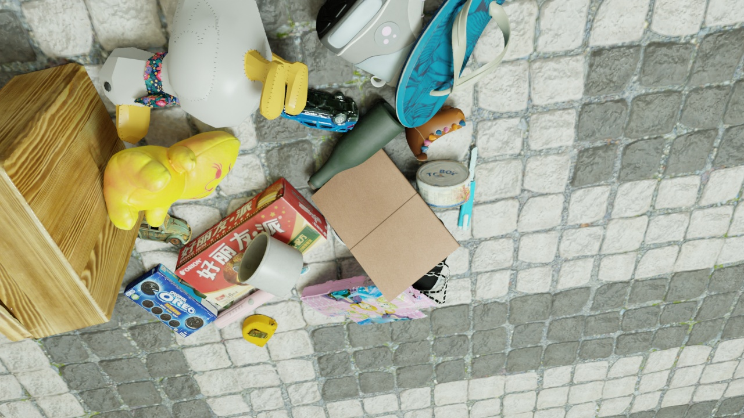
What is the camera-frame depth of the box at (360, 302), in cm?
94.7
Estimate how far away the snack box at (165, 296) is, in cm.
96.4
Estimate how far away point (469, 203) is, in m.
0.887
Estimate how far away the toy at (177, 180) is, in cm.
73.6
